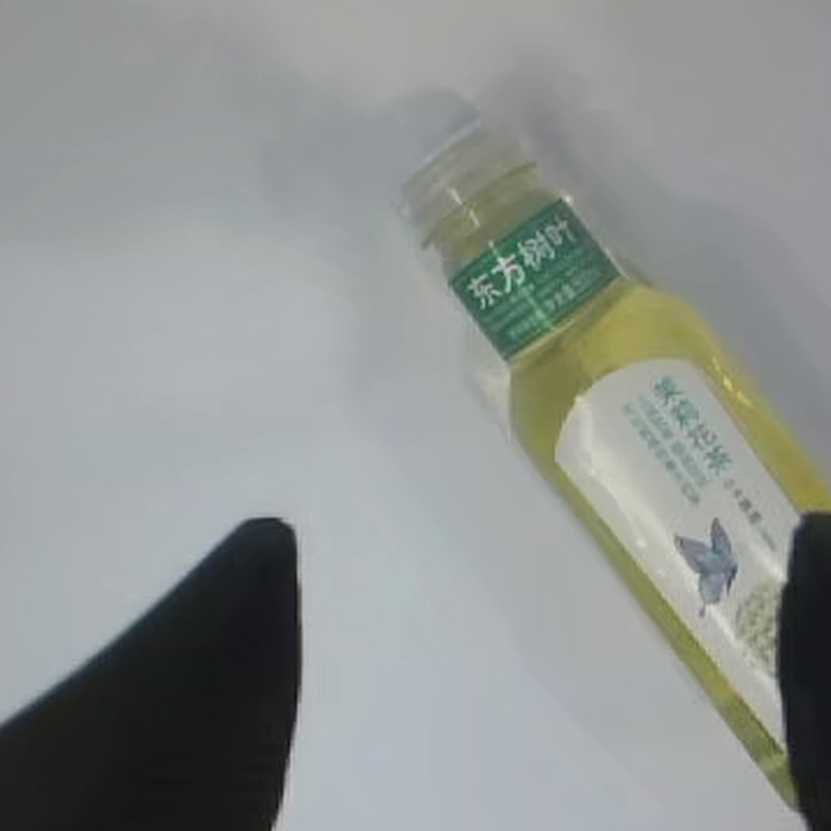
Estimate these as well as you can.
1. From the wrist camera, does the bottle located at column 623, row 435 show up left or right of the gripper?
Right.
2. Along the approach vector, what's the offset from the TCP to the bottle located at column 623, row 435? In inches, please. A rough figure will do.
6 inches.
